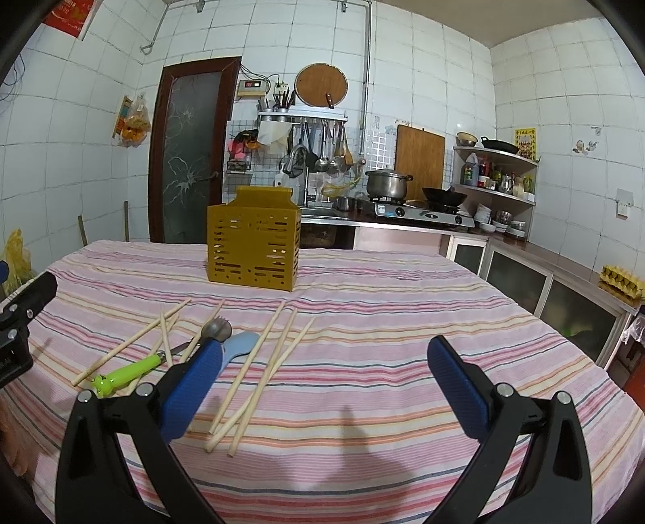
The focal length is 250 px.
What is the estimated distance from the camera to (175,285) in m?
0.367

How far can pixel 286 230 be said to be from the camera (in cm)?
38.1

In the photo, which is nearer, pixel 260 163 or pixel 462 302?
pixel 462 302

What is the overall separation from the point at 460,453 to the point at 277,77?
1.964 m

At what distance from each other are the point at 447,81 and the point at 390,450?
2.396 meters

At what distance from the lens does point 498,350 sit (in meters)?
0.250

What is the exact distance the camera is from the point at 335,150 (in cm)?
154.0

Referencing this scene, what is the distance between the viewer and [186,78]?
1.264 metres

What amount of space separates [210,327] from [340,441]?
18.7 cm

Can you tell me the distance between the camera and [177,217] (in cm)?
162.7

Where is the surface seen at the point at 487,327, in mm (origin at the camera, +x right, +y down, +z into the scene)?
(243, 92, 301)

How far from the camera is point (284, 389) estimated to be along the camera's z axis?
20.0 centimetres

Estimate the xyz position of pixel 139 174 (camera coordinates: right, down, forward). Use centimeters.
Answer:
(-142.4, -70.2, 143.9)

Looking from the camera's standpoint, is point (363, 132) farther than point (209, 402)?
Yes

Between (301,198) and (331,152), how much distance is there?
0.376m

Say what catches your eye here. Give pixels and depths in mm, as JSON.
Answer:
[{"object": "yellow slotted utensil holder", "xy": [253, 246], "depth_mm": 386}, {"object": "light blue spoon", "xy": [239, 344], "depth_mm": 250}, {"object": "green frog-handled utensil", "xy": [124, 372], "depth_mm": 157}, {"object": "pot", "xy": [386, 184], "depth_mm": 1329}]

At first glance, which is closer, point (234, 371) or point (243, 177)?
point (234, 371)

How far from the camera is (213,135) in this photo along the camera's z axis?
4.780 ft
